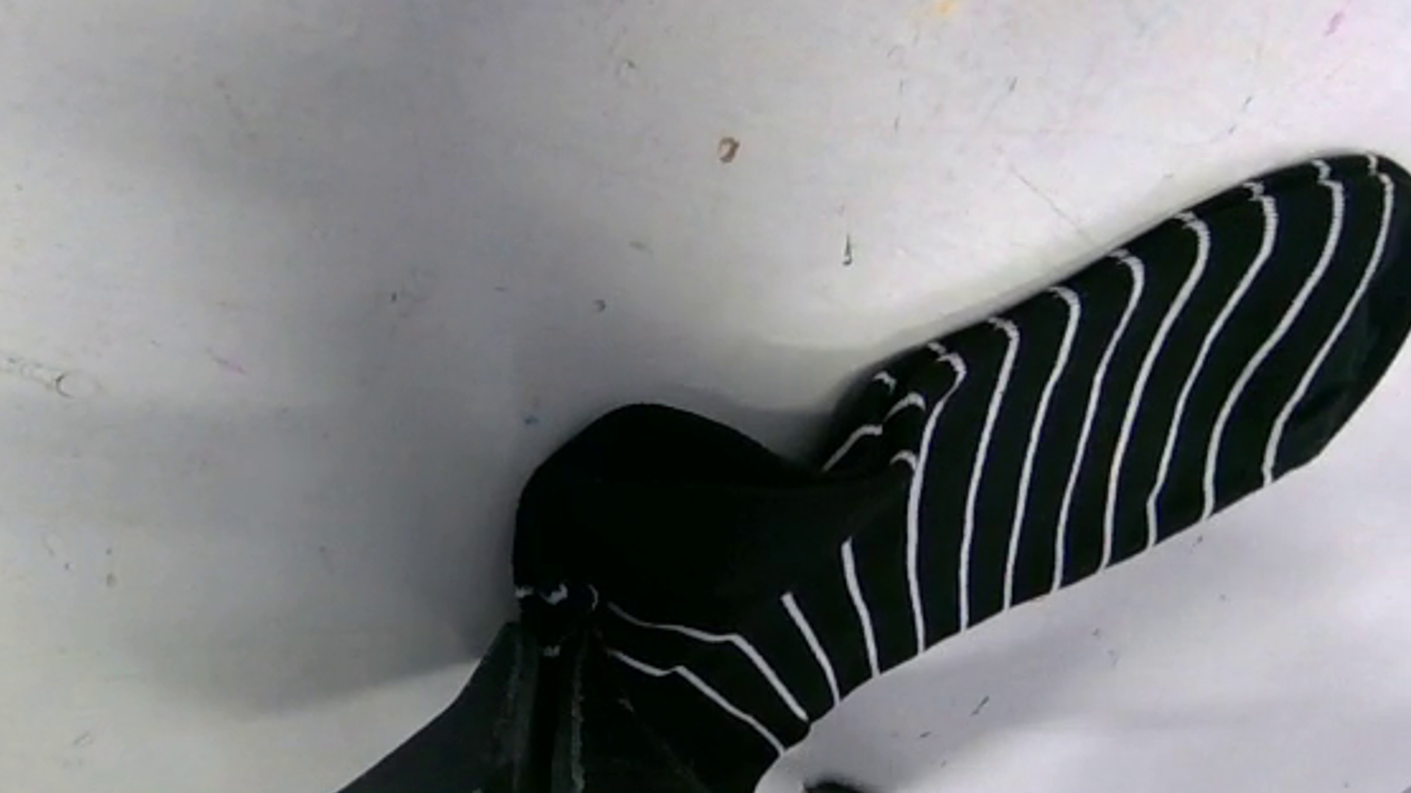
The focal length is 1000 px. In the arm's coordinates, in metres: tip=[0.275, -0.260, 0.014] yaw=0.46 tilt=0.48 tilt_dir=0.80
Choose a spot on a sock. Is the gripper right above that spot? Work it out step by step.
Sock: at (1028, 448)
Where the gripper would land: (541, 618)
Offset right in the image ≈ 0.086 m
Offset up in the image ≈ 0.012 m
Image right, in the arm's axes = (cos(yaw), sin(yaw)) = (cos(0.46), sin(0.46)) = (0.896, 0.444)
Image up, in the arm's axes = (-sin(yaw), cos(yaw)) = (-0.444, 0.896)
Move = offset right · image right + offset up · image up = 0.086 · (0.896, 0.444) + 0.012 · (-0.444, 0.896) = (0.072, 0.049) m
New position = tip + move = (0.275, -0.260) + (0.072, 0.049) = (0.347, -0.211) m
Distance to move = √(0.072² + 0.049²) = 0.087 m
Lined up (within 0.02 m)? 0.087 ≥ 0.02, so no
